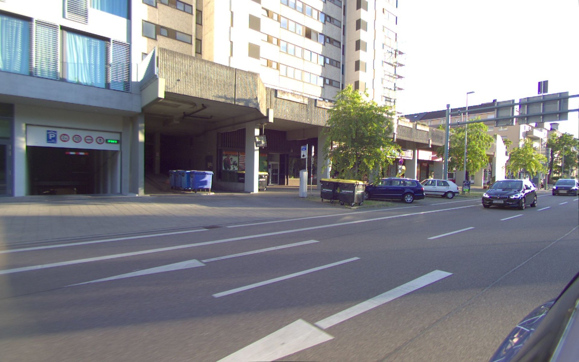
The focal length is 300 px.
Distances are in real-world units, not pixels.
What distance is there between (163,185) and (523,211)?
844 inches

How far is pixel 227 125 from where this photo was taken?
22.9m

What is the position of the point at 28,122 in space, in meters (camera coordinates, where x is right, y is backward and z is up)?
(-12.26, -14.26, 2.54)

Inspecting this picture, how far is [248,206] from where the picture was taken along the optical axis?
13.7 meters

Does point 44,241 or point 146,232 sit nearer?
point 44,241

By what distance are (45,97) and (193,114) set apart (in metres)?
9.25

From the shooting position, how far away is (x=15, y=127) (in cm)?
1397

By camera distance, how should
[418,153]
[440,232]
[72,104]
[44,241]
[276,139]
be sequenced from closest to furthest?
[44,241] < [440,232] < [72,104] < [276,139] < [418,153]

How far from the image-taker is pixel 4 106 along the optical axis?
1378 cm

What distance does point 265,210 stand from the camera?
13.0 meters

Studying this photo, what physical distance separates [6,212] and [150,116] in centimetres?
1392

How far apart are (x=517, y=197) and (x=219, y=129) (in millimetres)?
19980

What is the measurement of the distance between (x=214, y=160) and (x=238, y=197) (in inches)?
350

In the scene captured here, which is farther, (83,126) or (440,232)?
(83,126)

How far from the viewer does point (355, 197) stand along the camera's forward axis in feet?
49.8

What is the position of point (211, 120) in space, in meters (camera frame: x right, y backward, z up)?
(-5.99, -24.14, 4.42)

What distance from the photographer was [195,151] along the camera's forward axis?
92.4 ft

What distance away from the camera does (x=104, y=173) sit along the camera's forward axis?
22.4 meters

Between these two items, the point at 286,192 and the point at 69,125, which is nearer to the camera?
the point at 69,125

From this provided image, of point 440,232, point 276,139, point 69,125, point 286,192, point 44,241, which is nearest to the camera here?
point 44,241

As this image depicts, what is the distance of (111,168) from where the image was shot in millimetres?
20113

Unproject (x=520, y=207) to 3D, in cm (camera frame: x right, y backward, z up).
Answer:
(1235, -1577, -153)

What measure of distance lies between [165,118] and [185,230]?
1681 centimetres
